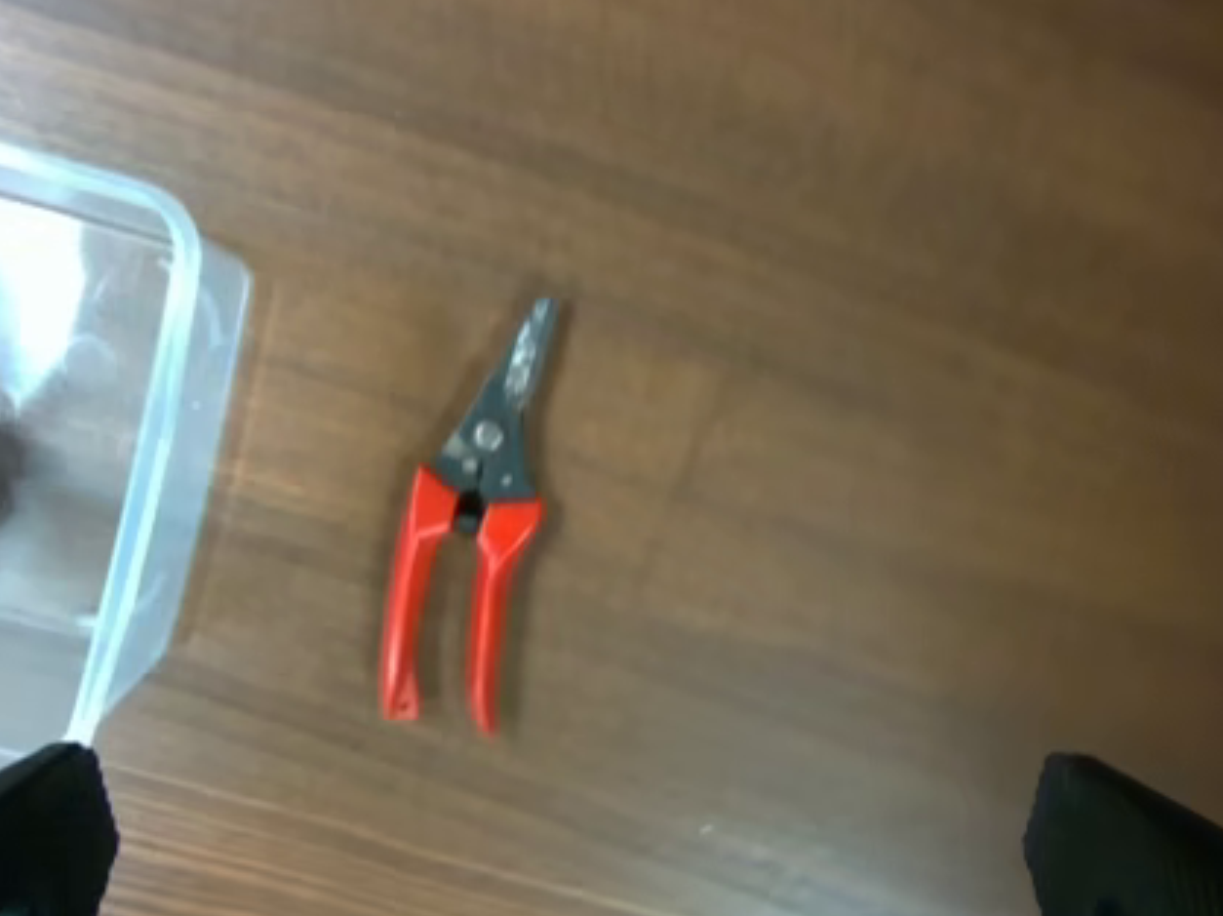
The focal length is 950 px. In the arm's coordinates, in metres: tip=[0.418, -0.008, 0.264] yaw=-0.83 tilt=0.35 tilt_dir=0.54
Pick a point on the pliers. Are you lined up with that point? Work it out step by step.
Pliers: pixel (475, 496)
Where the gripper would land: (526, 478)
Gap right in the image: about -0.019 m
Gap up in the image: about -0.007 m
Image right, in the arm's axes = (cos(yaw), sin(yaw)) = (cos(-0.83), sin(-0.83)) = (0.675, -0.738)
Image up, in the arm's axes = (-sin(yaw), cos(yaw)) = (0.738, 0.675)
Move = gap right * image right + gap up * image up = -0.019 * (0.675, -0.738) + (-0.007) * (0.738, 0.675) = (-0.018, 0.009) m
Target = tip + move = (0.418, -0.008) + (-0.018, 0.009) = (0.400, 0.001) m
Length of the move = sqrt((-0.018)^2 + 0.009^2) = 0.02012 m
Lined up (within 0.02 m)? 0.02012 >= 0.02, so no
